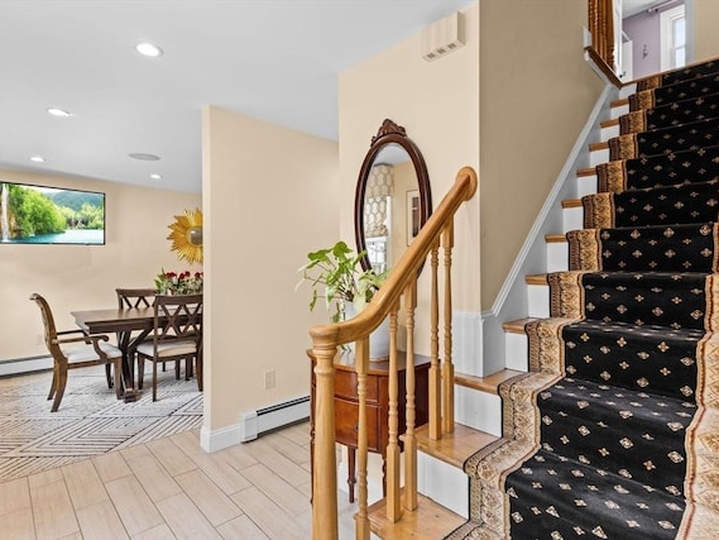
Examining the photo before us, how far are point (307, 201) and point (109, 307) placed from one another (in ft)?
12.3

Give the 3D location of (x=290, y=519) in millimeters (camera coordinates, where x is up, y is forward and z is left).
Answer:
(-1272, 2051, 354)

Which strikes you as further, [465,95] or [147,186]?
[147,186]

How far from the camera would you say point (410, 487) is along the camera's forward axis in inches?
53.7

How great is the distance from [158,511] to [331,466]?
1.65m

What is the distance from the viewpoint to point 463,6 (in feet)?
5.64

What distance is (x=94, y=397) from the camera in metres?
3.97

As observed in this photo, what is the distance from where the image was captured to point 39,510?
216cm

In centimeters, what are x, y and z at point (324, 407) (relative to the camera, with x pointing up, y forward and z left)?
(-37, 106, 9)

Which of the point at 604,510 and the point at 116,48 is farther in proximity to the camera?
the point at 116,48

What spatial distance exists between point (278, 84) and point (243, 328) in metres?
1.69

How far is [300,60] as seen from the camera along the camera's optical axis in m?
2.21

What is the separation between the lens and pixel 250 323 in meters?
3.02

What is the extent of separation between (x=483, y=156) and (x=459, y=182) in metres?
0.21

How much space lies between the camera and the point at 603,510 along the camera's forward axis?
1065 millimetres

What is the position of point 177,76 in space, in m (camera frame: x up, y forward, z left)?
(1.14, 2.39, 1.08)

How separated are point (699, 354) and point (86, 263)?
6.13m

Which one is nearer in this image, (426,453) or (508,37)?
(426,453)

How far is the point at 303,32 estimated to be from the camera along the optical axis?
1.96m

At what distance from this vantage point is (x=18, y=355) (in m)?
4.75

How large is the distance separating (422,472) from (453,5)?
1.92 m

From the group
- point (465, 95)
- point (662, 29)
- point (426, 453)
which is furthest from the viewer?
point (662, 29)

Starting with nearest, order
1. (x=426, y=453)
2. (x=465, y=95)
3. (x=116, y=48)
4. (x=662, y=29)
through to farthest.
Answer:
(x=426, y=453)
(x=465, y=95)
(x=116, y=48)
(x=662, y=29)
